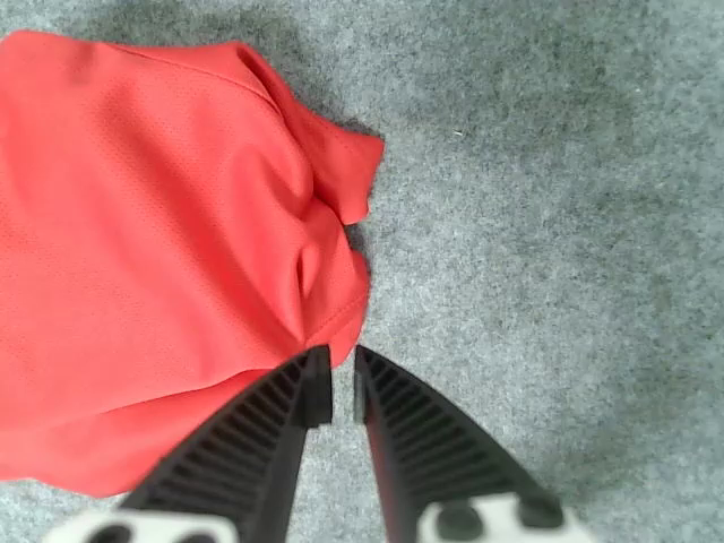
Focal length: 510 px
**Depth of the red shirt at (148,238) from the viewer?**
approx. 16.7 cm

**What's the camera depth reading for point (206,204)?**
approx. 17.6 cm

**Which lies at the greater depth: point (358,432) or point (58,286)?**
point (358,432)

